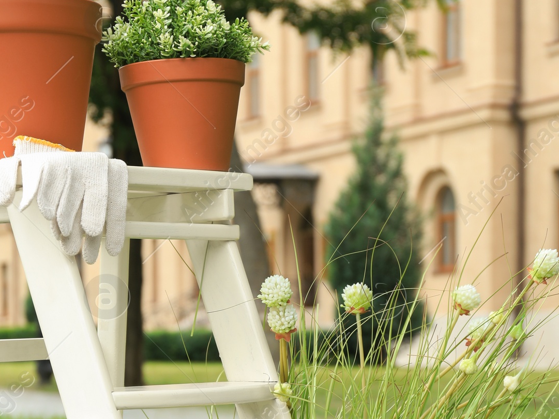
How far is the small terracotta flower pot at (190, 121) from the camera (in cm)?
305.9
